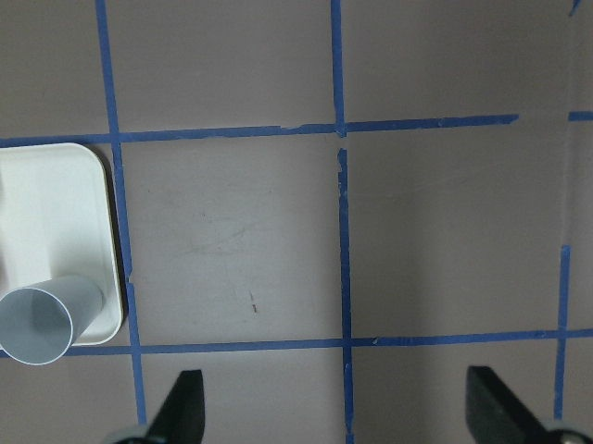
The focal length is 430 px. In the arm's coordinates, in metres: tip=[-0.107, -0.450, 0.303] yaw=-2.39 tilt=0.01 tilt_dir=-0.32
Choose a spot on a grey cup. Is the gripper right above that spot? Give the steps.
Grey cup: at (43, 320)
Going straight down, the gripper lands at: (314, 247)
Offset right in the image ≈ -0.290 m
Offset up in the image ≈ -0.069 m
Image right, in the arm's axes = (cos(yaw), sin(yaw)) = (cos(-2.39), sin(-2.39)) = (-0.731, -0.683)
Image up, in the arm's axes = (-sin(yaw), cos(yaw)) = (0.683, -0.731)
Move = offset right · image right + offset up · image up = -0.290 · (-0.731, -0.683) + (-0.069) · (0.683, -0.731) = (0.165, 0.249) m
Target = tip + move = (-0.107, -0.450) + (0.165, 0.249) = (0.058, -0.201) m
Distance to move = √(0.165² + 0.249²) = 0.299 m
Lined up (within 0.02 m)? 0.299 ≥ 0.02, so no
